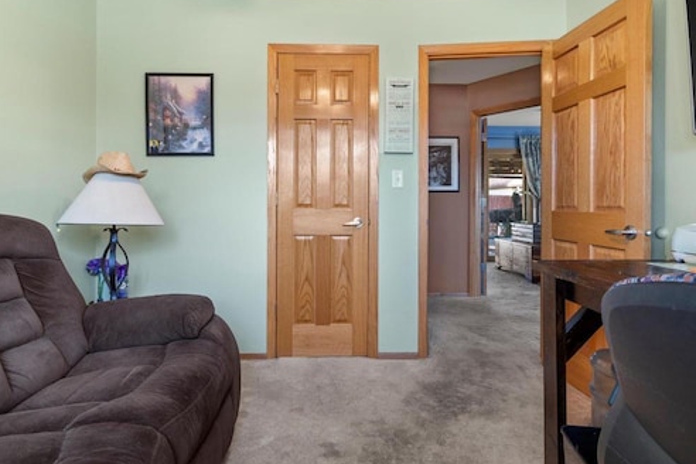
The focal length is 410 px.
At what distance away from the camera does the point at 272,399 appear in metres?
2.20

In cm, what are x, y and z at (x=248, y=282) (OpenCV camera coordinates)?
(-67, 33, 274)

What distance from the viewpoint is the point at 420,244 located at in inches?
109

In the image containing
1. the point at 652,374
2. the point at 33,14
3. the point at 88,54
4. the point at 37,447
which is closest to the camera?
the point at 652,374

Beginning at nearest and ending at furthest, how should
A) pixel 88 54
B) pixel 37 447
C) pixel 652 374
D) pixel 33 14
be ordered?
pixel 652 374
pixel 37 447
pixel 33 14
pixel 88 54

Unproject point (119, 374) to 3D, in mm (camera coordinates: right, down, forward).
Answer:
(-771, 475, 1384)

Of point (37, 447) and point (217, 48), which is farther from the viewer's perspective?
point (217, 48)

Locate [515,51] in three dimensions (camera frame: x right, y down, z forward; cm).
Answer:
(110, -119, 264)

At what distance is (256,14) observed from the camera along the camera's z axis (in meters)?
2.60

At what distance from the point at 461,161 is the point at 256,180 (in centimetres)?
286

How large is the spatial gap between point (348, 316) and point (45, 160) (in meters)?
2.01

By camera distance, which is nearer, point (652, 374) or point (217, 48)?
point (652, 374)

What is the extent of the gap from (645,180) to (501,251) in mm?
5060

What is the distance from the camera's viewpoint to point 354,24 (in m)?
2.65

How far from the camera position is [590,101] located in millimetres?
2146

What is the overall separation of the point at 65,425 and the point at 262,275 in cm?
169

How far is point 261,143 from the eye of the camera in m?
2.67

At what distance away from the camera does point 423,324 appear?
280 centimetres

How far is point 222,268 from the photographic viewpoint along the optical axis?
2.72 metres

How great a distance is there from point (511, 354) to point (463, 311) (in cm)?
114

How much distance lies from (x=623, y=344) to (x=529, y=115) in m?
6.75

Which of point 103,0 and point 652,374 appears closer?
point 652,374

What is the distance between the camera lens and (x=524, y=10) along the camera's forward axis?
262cm
